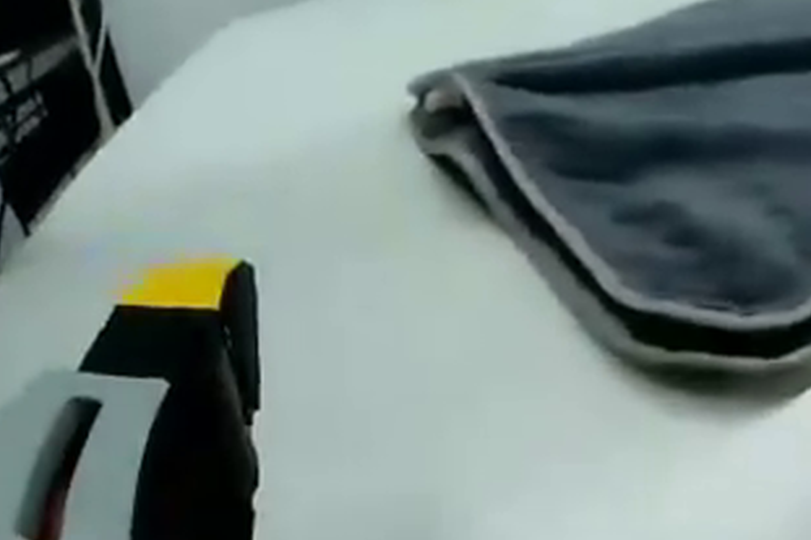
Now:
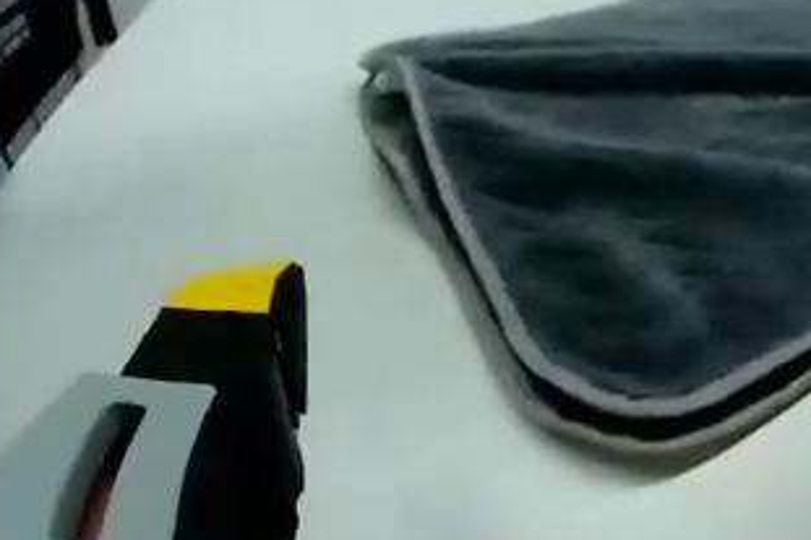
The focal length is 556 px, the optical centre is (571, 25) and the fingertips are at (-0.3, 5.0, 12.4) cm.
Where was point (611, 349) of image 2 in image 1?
[707, 282]
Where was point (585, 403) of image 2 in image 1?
[694, 323]
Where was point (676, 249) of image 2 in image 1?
[751, 198]
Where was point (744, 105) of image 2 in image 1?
[792, 79]
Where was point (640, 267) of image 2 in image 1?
[720, 215]
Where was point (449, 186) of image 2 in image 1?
[523, 173]
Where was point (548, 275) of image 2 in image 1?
[633, 232]
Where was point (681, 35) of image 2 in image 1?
[723, 32]
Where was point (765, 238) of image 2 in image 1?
out of view
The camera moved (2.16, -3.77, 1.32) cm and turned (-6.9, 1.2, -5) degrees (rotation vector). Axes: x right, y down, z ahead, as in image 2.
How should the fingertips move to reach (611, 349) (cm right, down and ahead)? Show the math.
In image 1: (707, 282)
Lens distortion: too large to triangulate
Estimated depth ~ 15.6 cm
Right of the camera ~ 1.3 cm
Down from the camera ~ 10.4 cm
From the fingertips = (right, down, depth) - fingertips = (1.3, 10.4, 15.6) - (-0.3, 5.0, 12.4) = (1.6, 5.4, 3.2) cm
Is that point where the fingertips would close? no
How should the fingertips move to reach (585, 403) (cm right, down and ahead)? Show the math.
In image 1: (694, 323)
Lens distortion: too large to triangulate
Estimated depth ~ 13.2 cm
Right of the camera ~ 0.4 cm
Down from the camera ~ 10.8 cm
From the fingertips = (right, down, depth) - fingertips = (0.4, 10.8, 13.2) - (-0.3, 5.0, 12.4) = (0.7, 5.8, 0.8) cm
Is that point where the fingertips would close? no
